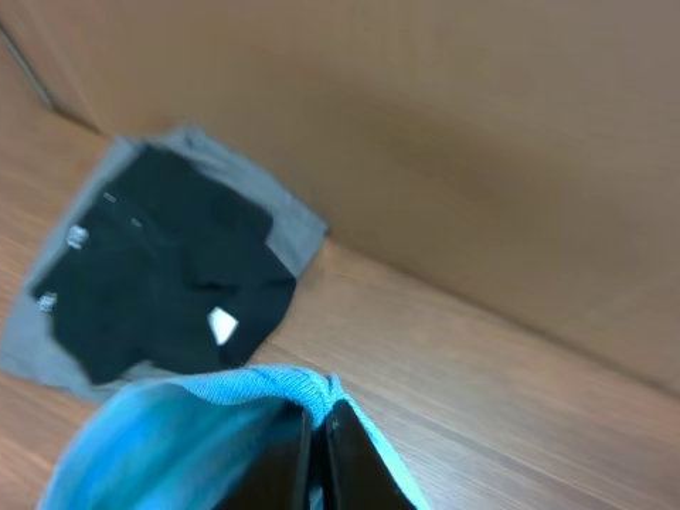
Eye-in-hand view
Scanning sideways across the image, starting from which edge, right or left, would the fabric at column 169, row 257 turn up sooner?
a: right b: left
b: left

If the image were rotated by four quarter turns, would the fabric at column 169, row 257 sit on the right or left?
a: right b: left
b: left

